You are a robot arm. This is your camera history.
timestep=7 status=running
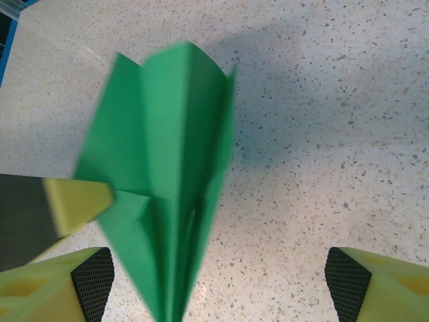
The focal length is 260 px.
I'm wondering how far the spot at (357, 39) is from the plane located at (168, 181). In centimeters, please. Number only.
20.2
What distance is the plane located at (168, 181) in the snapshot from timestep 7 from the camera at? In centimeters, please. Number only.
16.6
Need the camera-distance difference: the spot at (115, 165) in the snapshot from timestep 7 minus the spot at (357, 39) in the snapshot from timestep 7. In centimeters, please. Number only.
-4.9
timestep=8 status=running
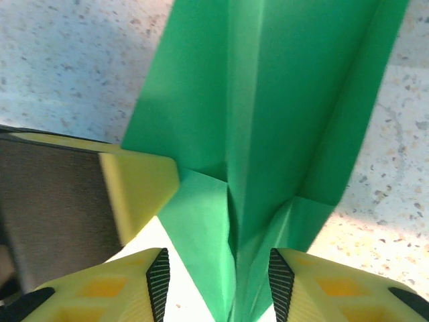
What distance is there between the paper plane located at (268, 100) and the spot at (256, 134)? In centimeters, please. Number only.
1.5
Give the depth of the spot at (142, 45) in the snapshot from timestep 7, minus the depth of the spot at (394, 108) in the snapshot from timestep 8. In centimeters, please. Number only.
26.4
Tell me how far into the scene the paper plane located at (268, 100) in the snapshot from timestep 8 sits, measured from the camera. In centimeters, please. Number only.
11.1
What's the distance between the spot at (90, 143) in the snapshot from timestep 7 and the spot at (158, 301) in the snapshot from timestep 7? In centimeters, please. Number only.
11.1
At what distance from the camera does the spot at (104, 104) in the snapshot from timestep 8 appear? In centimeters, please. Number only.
15.7
